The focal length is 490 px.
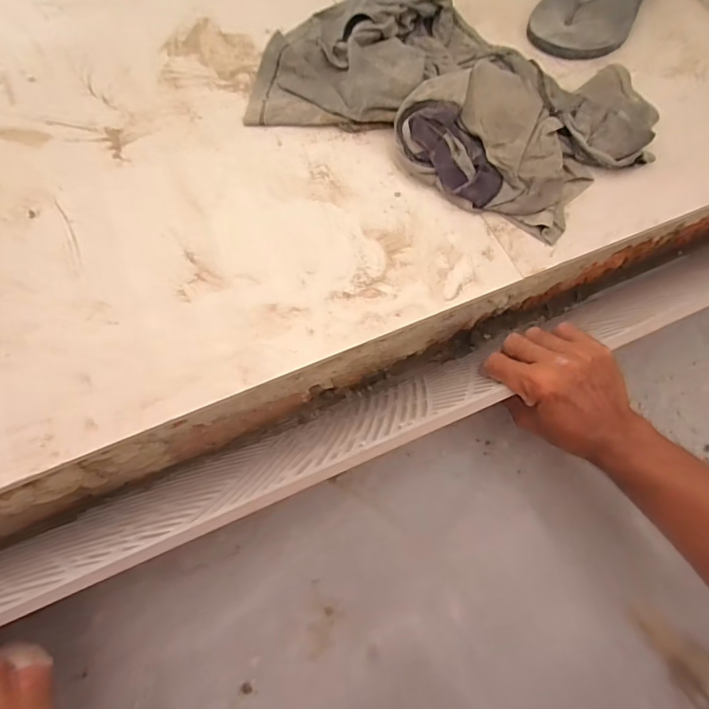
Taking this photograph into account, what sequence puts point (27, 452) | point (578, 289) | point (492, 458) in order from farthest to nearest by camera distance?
point (578, 289) > point (492, 458) > point (27, 452)

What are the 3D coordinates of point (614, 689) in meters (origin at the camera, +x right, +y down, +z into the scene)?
(0.220, 0.281, 0.409)

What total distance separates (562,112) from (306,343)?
0.350 meters

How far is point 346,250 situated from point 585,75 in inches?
13.94

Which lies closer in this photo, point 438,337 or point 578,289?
point 438,337

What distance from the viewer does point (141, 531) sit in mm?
391

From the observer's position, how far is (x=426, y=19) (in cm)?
52.8

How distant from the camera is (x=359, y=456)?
39.0 centimetres

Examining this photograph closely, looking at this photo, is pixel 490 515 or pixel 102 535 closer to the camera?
pixel 102 535

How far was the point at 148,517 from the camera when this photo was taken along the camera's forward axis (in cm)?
41.5

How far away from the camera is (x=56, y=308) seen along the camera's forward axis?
1.324 ft

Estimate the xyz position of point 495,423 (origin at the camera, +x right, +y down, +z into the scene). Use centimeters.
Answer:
(15.2, 7.3, 51.6)

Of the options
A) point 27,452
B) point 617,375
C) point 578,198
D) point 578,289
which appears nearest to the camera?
point 27,452

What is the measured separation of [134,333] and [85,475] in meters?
0.130

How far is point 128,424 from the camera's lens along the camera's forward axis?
0.367m

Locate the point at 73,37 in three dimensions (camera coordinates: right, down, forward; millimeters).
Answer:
(-305, -347, 536)

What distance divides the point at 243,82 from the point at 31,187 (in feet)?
0.756

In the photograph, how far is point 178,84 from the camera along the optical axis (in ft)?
1.671

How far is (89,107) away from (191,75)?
0.107m

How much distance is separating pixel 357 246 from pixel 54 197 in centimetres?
27.8

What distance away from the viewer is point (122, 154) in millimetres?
471

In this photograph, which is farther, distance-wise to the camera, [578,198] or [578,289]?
[578,289]

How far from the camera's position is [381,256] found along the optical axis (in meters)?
0.427
